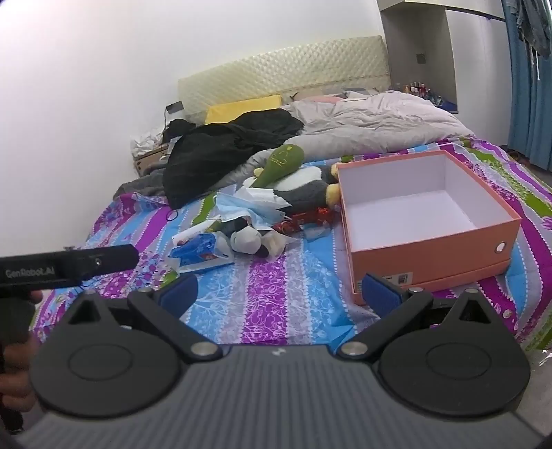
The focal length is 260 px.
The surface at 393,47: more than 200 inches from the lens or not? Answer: no
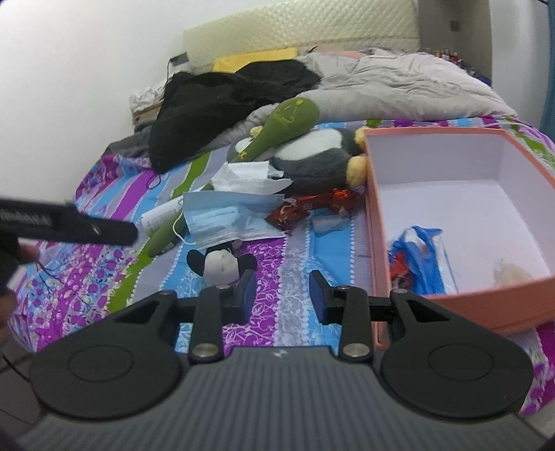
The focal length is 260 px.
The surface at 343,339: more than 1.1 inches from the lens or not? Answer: yes
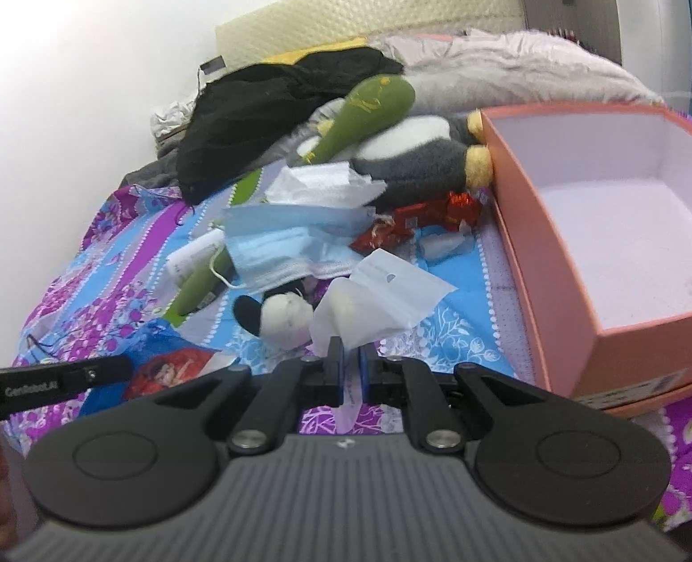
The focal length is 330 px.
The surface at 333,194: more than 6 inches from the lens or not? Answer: yes
